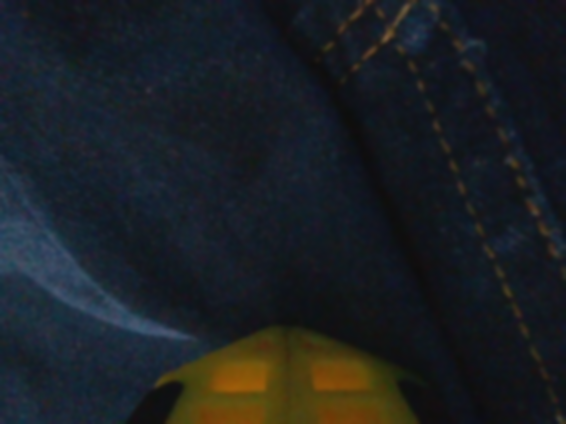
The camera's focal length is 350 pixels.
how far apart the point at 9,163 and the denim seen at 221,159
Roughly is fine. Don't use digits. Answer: two inches
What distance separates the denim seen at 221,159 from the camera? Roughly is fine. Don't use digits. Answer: three inches
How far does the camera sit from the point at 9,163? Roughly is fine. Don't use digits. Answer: three inches
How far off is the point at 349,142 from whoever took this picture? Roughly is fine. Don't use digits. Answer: three inches
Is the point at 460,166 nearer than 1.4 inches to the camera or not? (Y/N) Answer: N
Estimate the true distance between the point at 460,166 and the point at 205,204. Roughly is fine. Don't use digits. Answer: two inches
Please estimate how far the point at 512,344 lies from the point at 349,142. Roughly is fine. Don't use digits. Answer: two inches
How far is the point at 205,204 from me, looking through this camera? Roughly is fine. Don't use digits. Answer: three inches
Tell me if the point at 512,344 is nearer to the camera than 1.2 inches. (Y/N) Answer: N
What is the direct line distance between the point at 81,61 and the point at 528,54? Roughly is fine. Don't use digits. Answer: four inches
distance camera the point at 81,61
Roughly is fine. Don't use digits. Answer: three inches
